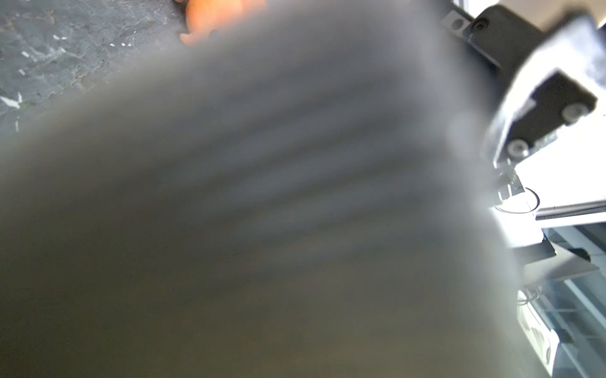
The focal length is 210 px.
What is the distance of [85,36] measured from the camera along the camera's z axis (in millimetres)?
212

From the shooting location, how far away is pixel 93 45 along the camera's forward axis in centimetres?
21.6

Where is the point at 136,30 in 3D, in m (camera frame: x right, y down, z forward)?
(-0.206, -0.175, 0.262)

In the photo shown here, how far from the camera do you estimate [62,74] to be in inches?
7.45

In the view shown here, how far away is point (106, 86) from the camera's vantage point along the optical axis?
0.220 meters

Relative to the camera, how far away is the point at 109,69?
0.225m

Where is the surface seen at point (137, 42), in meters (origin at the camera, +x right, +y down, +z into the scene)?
(-0.203, -0.159, 0.260)

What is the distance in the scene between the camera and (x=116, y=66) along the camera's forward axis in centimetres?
23.2

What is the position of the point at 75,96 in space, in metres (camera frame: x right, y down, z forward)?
(-0.208, -0.073, 0.194)

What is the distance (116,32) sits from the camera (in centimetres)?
24.0

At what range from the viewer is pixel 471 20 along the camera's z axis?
0.131 metres

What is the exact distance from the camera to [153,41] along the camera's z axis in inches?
11.05
